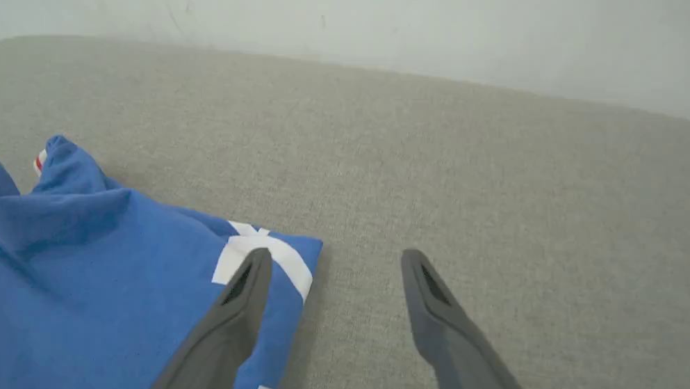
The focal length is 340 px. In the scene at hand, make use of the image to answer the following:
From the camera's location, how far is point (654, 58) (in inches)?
17.34

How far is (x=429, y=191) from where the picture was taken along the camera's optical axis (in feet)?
0.88

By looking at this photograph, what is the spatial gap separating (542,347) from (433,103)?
0.26 m

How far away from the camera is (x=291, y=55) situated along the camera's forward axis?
0.58 meters

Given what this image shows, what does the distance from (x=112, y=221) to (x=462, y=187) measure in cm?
24.9

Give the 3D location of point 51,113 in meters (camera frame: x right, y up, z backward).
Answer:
(-0.317, 0.088, -0.372)

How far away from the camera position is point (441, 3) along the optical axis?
1.557 feet

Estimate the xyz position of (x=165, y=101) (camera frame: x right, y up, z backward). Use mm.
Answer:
(-194, 100, -382)

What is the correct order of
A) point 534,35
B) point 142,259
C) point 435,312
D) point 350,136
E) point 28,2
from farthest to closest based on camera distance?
point 28,2 → point 534,35 → point 350,136 → point 142,259 → point 435,312

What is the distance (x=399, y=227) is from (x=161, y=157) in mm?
217

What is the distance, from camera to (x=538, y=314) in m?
0.20

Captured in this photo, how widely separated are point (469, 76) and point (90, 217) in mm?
498

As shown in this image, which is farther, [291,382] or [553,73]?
[553,73]

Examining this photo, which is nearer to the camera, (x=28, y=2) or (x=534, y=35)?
(x=534, y=35)

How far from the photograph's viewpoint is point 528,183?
27.8cm

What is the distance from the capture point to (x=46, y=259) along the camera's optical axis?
20.3 cm

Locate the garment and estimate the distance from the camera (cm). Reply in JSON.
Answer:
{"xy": [68, 300], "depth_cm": 19.3}

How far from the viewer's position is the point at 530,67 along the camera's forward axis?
49.3 cm
